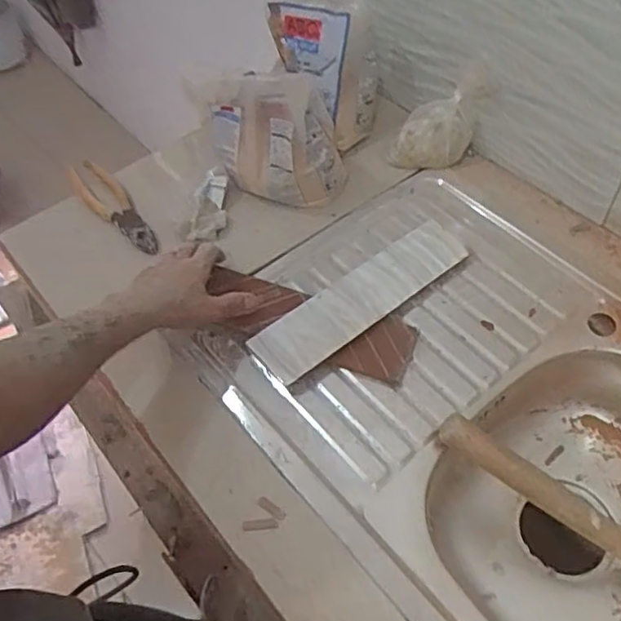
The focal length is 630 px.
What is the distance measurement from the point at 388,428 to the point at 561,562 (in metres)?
0.256

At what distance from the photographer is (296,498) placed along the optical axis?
0.631 m

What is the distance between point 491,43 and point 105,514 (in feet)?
4.515

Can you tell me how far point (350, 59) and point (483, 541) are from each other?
657 millimetres

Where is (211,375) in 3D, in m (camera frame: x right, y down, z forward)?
(-0.115, 0.076, 0.740)

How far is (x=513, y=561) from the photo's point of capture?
70.7cm

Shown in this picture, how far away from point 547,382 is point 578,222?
0.757 ft

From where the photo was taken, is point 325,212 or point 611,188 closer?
point 611,188

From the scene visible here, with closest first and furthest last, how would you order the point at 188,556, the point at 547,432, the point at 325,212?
the point at 188,556 < the point at 547,432 < the point at 325,212

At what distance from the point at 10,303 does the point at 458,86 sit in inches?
29.70

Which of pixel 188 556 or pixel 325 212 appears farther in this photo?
pixel 325 212

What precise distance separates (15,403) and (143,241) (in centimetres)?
38.2

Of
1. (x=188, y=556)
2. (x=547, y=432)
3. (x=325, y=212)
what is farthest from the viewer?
(x=325, y=212)

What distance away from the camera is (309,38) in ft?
3.046

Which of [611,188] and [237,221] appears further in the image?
[237,221]

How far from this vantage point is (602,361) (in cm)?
73.9

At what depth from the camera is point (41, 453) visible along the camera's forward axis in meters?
1.639

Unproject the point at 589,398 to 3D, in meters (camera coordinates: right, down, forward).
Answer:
(0.347, 0.110, 0.784)

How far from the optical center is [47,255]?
0.914m

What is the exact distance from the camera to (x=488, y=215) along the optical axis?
0.853 meters

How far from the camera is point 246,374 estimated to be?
0.736m

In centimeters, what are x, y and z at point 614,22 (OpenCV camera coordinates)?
(32.9, -31.1, 68.6)

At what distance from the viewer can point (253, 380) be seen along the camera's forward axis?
0.730 metres
